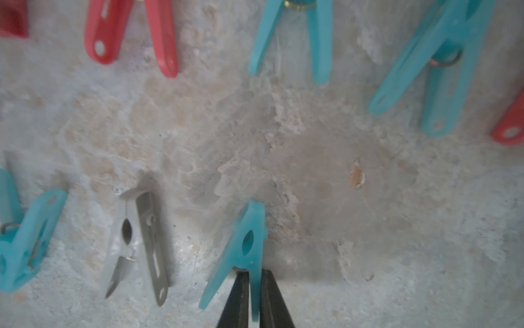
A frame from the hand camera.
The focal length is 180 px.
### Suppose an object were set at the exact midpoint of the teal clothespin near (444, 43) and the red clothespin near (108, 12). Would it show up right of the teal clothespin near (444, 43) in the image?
no

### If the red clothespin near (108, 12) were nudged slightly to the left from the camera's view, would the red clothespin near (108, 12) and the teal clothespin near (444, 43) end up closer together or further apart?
further apart

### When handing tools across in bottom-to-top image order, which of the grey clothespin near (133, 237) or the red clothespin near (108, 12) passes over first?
the grey clothespin

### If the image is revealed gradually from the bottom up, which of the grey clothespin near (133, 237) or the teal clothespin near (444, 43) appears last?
the teal clothespin

